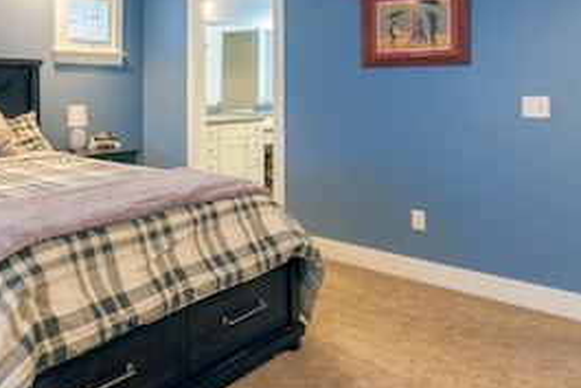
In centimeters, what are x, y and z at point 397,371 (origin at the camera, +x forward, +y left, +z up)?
(288, -41, -74)

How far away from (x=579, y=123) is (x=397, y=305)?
4.64 ft

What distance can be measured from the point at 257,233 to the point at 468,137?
1.83 metres

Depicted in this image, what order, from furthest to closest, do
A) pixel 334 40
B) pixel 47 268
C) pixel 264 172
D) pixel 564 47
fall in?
pixel 264 172 → pixel 334 40 → pixel 564 47 → pixel 47 268

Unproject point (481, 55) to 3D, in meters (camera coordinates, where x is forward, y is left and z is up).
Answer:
(3.81, -1.11, 0.88)

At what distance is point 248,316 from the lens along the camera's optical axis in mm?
2617

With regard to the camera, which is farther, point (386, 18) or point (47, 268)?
point (386, 18)

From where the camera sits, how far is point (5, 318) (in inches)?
59.6

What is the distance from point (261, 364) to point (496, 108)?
2148 mm

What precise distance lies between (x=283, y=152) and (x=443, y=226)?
47.8 inches

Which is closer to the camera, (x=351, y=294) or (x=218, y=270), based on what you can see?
(x=218, y=270)

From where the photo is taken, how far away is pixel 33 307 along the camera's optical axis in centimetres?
163

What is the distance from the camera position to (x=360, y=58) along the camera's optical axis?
4166 mm

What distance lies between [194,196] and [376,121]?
2090 mm

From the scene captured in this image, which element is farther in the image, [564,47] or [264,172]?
[264,172]

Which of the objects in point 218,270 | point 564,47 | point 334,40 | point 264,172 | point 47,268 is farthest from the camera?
point 264,172

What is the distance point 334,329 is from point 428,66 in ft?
5.96

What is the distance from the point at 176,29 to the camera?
4.89m

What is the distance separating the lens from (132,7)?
4919 millimetres

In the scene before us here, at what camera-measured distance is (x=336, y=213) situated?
4.46 meters

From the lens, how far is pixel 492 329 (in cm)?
350

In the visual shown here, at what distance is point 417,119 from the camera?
13.3 ft

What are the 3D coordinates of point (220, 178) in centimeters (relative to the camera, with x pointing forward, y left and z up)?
(276, 35, 8)
